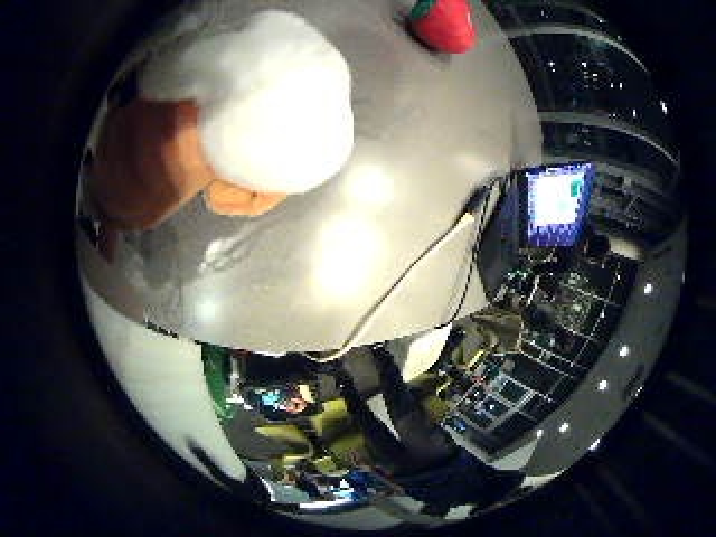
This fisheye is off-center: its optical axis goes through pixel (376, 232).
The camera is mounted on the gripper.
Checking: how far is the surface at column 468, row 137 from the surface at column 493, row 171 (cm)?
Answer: 11.6 centimetres.
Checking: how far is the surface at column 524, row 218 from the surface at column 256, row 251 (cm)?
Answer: 62.0 centimetres.
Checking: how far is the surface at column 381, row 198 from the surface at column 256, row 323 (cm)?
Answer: 16.2 centimetres.
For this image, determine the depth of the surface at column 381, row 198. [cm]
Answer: 15.5 centimetres.
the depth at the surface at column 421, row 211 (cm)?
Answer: 18.9 centimetres.
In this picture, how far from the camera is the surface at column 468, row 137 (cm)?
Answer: 21.4 centimetres.
